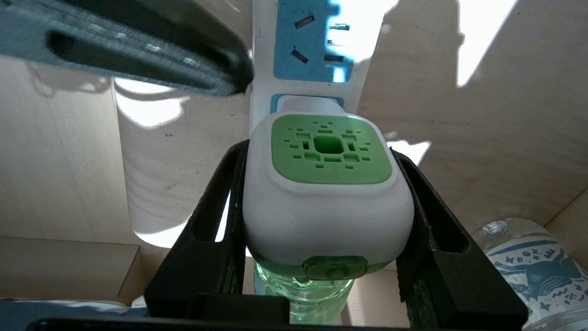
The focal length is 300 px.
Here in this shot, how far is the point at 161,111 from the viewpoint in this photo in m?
0.177

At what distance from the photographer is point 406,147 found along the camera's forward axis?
197 mm

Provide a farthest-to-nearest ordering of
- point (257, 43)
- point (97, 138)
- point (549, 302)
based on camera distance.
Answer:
point (97, 138), point (549, 302), point (257, 43)

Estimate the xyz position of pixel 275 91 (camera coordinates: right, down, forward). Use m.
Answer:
(-0.009, -0.037, 0.147)

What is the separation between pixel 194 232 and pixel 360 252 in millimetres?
45

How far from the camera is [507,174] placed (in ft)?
0.731

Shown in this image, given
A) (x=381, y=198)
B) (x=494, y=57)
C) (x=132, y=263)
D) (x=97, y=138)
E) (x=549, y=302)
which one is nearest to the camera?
(x=381, y=198)

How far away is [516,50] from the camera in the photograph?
164 millimetres

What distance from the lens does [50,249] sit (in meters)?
1.292

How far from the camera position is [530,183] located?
0.229 meters

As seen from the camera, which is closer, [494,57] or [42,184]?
[494,57]

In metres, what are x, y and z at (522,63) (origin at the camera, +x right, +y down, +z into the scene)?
(0.132, -0.059, 0.169)

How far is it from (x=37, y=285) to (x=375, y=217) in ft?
5.207

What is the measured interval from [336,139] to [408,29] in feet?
0.313

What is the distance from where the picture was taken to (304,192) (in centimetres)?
7.9

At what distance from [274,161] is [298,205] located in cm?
1.6

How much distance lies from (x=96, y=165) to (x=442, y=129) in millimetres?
1249

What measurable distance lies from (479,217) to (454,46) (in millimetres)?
159

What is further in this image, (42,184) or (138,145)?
(42,184)

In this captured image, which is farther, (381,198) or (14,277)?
(14,277)

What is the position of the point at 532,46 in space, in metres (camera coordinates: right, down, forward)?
(0.133, -0.067, 0.164)

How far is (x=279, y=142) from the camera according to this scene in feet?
0.302

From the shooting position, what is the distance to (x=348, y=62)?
0.150 meters
